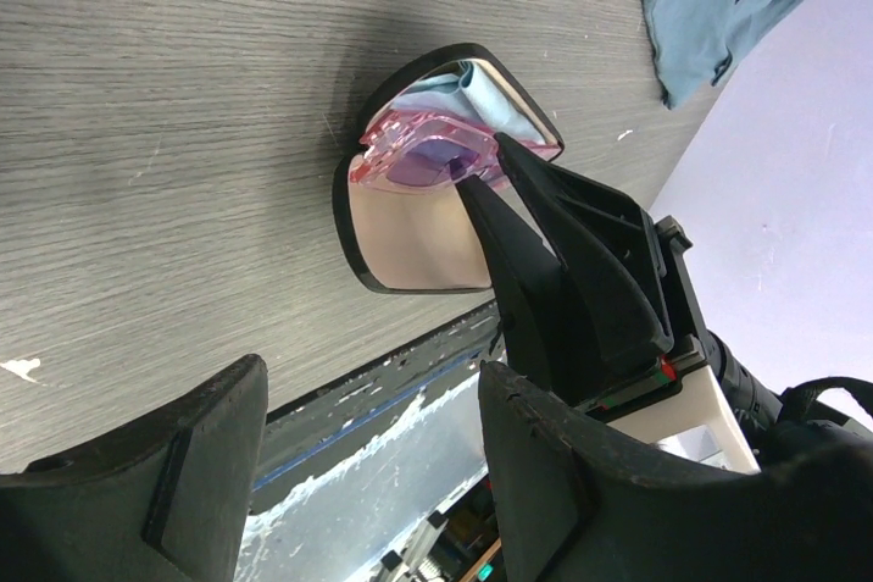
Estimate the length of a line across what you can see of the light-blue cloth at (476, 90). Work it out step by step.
Real size ~ 2.3 cm
Endpoints: (469, 120), (482, 70)
Size in the image = sqrt((482 - 469)**2 + (120 - 70)**2) = 52 px
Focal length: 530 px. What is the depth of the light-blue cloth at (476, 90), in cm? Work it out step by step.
Depth = focal length * real size / size in the image = 530 * 2.3 / 52 = 23.4 cm
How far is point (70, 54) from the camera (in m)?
0.137
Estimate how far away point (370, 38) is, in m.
0.206
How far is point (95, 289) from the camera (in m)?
0.184
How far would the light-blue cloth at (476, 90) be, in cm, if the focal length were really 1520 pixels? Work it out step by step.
Depth = focal length * real size / size in the image = 1520 * 2.3 / 52 = 67.2 cm
